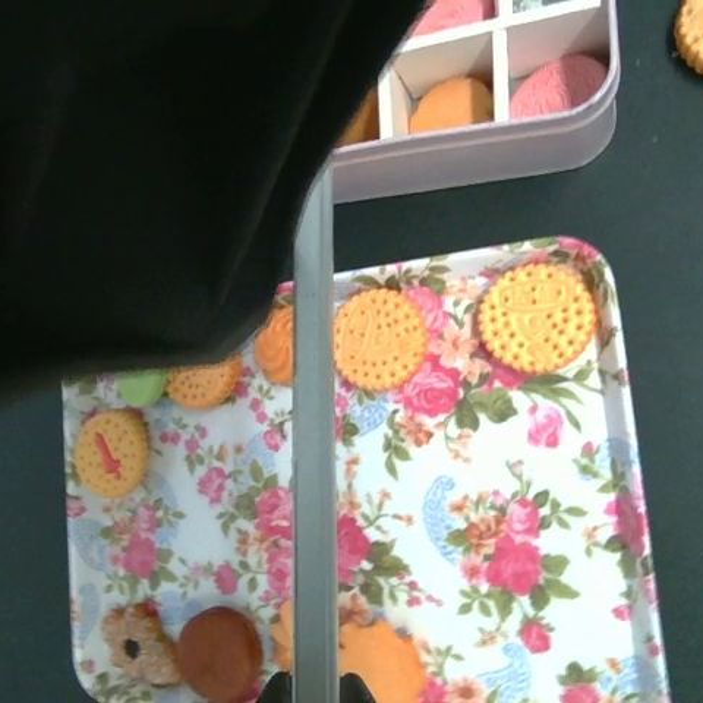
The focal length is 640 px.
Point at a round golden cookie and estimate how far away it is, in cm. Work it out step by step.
Location: (535, 311)
Opposite edges: (497, 358), (578, 277)
Size in the image = sqrt((578 - 497)^2 + (358 - 277)^2) = 115 px
Actual size: about 4.7 cm
Depth = focal length * actual size / size in the image = 640 * 4.7 / 115 = 26.2 cm
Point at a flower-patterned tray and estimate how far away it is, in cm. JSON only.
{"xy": [497, 538], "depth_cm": 28.2}
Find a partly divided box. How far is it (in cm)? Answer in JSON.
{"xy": [497, 50], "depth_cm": 24.9}
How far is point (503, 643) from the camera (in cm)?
27.8
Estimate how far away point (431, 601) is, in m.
0.291
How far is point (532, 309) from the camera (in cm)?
27.2
